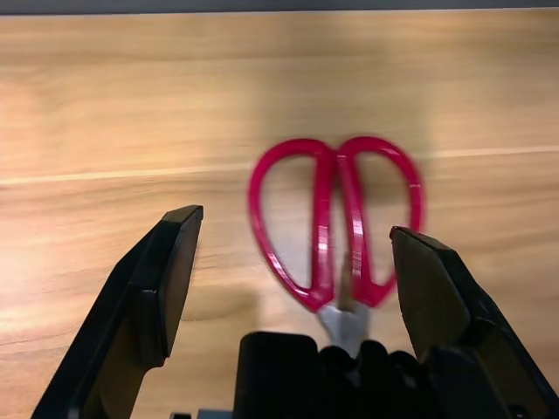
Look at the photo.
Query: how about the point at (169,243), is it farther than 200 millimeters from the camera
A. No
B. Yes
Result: A
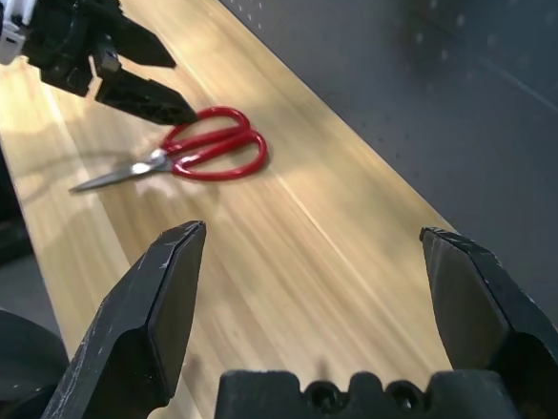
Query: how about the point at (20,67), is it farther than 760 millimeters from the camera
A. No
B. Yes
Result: A
